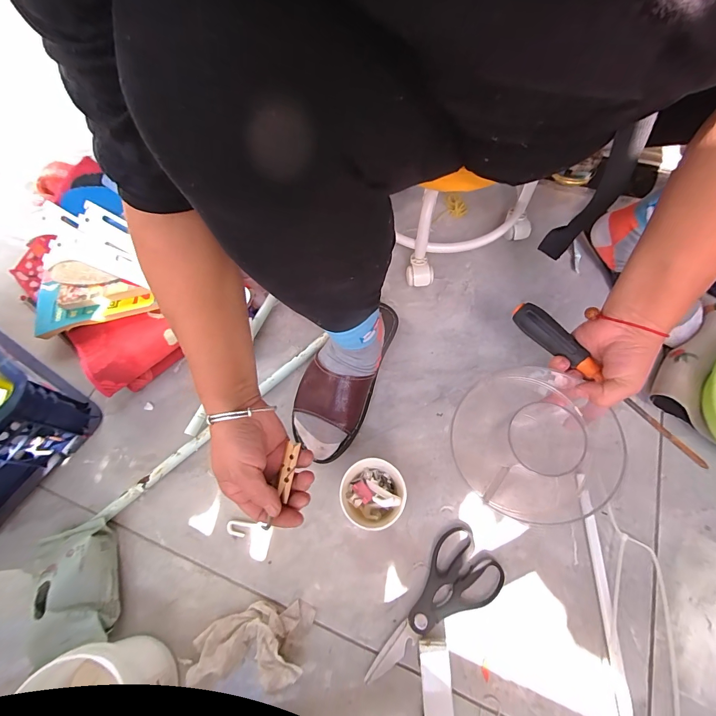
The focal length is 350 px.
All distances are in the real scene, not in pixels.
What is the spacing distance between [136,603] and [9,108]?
4.004 ft

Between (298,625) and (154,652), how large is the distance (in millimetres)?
164

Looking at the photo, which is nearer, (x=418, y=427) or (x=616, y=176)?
(x=616, y=176)

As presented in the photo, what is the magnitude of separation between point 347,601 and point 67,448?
44.5 centimetres

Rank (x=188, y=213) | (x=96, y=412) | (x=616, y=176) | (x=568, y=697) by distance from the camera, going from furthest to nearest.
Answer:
(x=96, y=412)
(x=568, y=697)
(x=616, y=176)
(x=188, y=213)

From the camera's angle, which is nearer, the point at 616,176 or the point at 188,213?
the point at 188,213

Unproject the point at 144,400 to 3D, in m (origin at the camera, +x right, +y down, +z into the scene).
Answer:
(-0.327, 0.065, 0.532)

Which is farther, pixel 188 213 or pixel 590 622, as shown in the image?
pixel 590 622

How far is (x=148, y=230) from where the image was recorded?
0.293m

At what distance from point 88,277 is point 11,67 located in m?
0.863

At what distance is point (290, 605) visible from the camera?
1.359 ft

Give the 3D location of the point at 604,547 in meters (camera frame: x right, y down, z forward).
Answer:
(0.302, 0.232, 0.426)

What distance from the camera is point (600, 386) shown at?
0.350 m

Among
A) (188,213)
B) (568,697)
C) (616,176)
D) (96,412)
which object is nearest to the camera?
(188,213)

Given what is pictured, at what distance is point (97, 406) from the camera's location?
53.2 centimetres

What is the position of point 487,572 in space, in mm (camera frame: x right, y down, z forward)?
(155, 256, 415)

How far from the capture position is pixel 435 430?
1.623 feet

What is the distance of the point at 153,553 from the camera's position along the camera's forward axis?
44.8 cm

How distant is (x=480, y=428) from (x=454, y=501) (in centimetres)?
10.9

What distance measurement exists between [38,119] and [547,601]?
154.4cm

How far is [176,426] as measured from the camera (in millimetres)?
511

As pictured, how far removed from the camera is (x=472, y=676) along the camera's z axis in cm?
38.1

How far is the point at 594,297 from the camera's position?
573 millimetres
